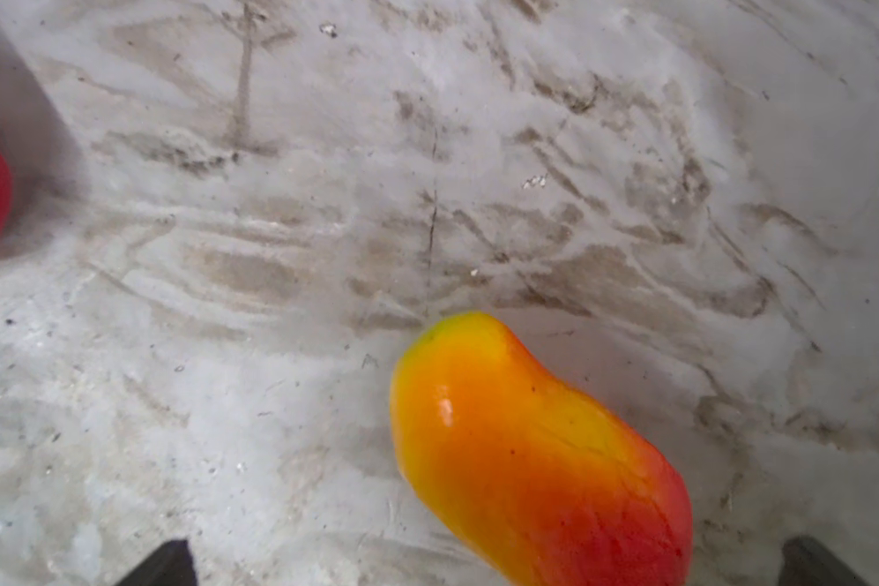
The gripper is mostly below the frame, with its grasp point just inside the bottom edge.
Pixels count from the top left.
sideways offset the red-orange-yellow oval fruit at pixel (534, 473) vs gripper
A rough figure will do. Something like 1 cm right.
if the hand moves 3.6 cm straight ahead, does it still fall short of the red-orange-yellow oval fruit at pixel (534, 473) No.
